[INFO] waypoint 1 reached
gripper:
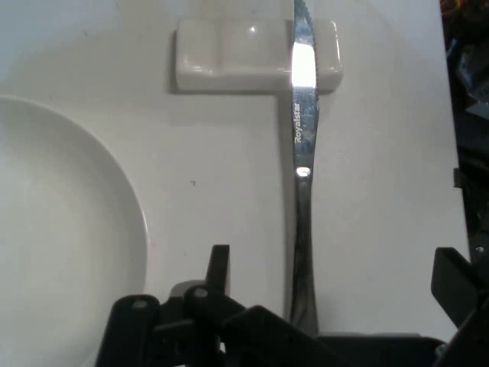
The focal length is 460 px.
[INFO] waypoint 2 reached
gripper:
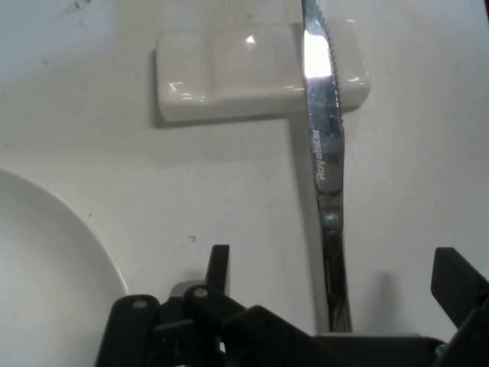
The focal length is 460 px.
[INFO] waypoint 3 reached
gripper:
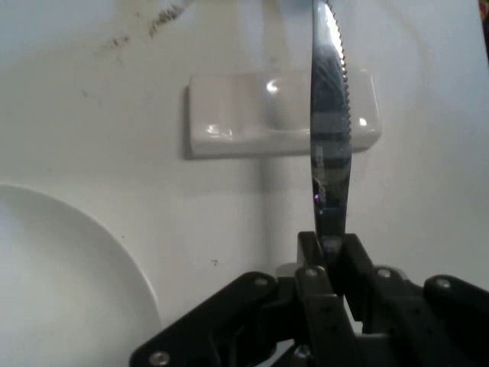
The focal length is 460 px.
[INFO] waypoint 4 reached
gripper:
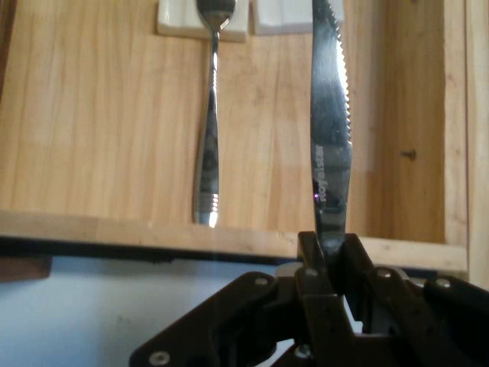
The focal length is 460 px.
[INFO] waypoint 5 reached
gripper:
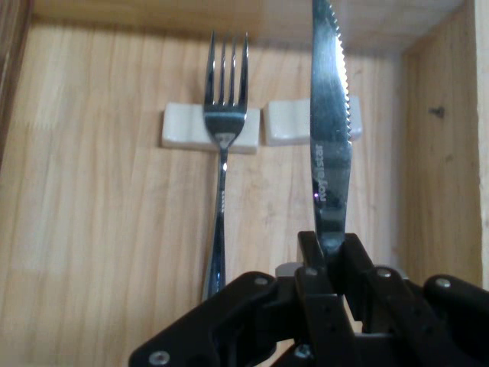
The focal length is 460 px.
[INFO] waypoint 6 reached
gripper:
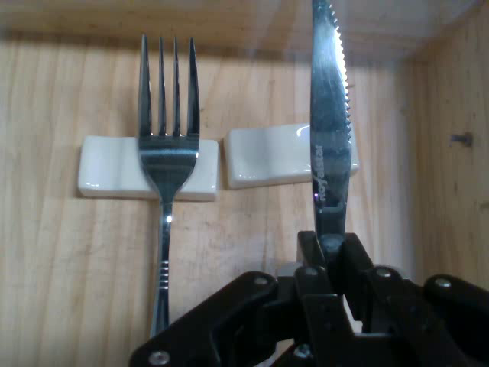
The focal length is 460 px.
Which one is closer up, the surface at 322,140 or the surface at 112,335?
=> surface at 322,140
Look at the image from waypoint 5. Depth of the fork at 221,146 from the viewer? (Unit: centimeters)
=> 34.6
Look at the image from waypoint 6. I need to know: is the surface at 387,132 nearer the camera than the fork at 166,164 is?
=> no
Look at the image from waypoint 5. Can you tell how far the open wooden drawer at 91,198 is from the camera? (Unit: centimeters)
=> 35.0
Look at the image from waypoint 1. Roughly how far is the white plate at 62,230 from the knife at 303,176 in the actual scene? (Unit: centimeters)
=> 14.8
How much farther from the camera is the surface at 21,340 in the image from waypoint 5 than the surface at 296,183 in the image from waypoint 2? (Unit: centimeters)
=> 9.1
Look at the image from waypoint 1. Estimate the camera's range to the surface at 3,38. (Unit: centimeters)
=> 29.6
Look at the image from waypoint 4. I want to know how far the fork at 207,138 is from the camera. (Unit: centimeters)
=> 37.2
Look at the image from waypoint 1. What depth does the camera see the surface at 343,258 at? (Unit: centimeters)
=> 28.7
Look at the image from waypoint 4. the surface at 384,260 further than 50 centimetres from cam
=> no
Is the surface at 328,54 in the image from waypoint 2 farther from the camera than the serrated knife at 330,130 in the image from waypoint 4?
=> yes
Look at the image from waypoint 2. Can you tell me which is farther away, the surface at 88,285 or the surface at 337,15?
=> surface at 337,15
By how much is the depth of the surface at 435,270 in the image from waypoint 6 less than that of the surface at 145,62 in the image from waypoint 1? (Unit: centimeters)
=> 4.1
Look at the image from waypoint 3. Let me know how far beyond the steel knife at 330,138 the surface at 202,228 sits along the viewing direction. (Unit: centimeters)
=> 8.2
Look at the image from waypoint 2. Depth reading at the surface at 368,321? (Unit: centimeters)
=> 22.5
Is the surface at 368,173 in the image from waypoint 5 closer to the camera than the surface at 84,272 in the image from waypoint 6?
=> no
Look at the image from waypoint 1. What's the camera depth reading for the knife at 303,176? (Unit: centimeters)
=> 28.8
